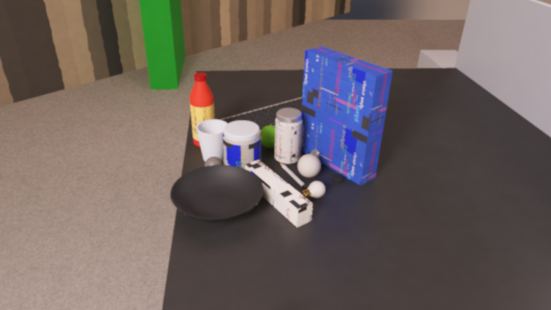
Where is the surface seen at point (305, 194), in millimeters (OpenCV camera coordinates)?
(64, 85, 929)

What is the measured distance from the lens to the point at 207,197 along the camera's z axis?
3.097 ft

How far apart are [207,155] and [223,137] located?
83 mm

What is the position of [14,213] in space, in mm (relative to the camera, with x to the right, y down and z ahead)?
(-1212, 270, 2049)

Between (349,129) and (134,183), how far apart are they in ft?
5.243

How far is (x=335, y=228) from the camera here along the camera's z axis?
2.858 ft

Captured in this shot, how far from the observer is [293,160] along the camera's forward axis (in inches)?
42.00

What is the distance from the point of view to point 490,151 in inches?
45.31

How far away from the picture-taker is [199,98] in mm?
1073

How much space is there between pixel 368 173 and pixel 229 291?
0.442 metres

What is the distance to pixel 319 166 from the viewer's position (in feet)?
3.299

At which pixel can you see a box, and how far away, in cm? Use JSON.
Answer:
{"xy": [282, 194], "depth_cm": 88.8}

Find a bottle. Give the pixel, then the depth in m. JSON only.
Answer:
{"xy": [201, 104], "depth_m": 1.079}

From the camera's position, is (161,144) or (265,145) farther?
(161,144)

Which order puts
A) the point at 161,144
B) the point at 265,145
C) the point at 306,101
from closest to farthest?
1. the point at 306,101
2. the point at 265,145
3. the point at 161,144

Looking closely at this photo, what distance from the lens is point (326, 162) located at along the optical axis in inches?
42.12

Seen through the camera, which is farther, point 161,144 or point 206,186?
point 161,144

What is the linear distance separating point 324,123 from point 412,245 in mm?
351

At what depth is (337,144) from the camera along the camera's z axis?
1.016m

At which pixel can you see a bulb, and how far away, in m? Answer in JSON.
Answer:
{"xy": [314, 190], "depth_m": 0.936}
